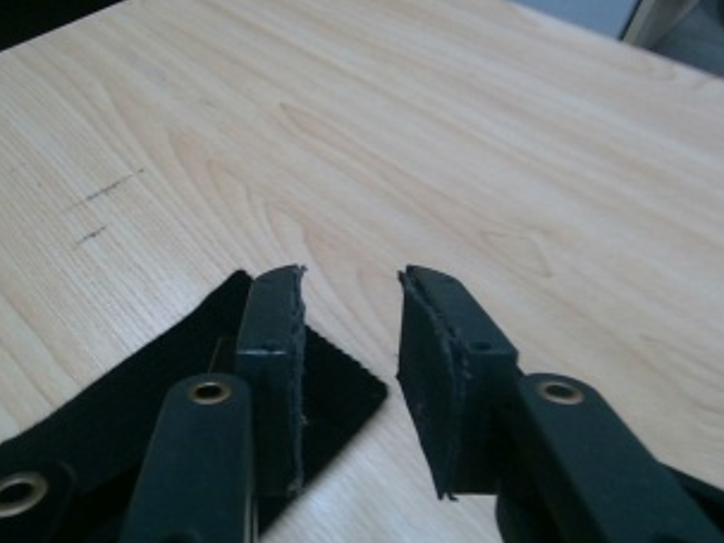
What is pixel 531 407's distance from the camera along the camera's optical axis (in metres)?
0.070

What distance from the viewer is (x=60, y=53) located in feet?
0.950

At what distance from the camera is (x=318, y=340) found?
18.4cm

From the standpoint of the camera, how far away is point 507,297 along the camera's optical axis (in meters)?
0.203

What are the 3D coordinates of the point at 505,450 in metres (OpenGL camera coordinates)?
(0.020, -0.025, -0.076)

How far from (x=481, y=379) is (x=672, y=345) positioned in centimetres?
14.9

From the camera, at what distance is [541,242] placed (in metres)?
0.221

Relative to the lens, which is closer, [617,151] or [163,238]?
[163,238]

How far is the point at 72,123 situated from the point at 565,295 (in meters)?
0.243

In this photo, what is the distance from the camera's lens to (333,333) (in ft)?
0.614

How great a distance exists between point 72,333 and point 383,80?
20.5 centimetres

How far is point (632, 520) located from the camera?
53 millimetres

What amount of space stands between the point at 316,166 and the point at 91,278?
110 mm

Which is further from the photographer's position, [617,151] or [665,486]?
[617,151]

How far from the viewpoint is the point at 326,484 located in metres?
0.155

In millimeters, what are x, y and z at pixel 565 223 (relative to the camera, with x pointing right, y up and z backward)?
(85, 20, -229)

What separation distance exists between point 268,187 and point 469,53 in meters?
0.157

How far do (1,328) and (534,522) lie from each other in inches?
7.48

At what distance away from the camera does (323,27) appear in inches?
12.64

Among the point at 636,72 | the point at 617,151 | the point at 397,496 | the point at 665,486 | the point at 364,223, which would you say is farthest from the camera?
the point at 636,72

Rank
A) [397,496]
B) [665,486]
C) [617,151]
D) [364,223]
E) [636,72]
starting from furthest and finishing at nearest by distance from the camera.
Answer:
[636,72]
[617,151]
[364,223]
[397,496]
[665,486]

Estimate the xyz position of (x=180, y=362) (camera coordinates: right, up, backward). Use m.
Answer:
(-0.063, -0.031, -0.174)

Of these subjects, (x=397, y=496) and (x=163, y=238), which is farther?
(x=163, y=238)
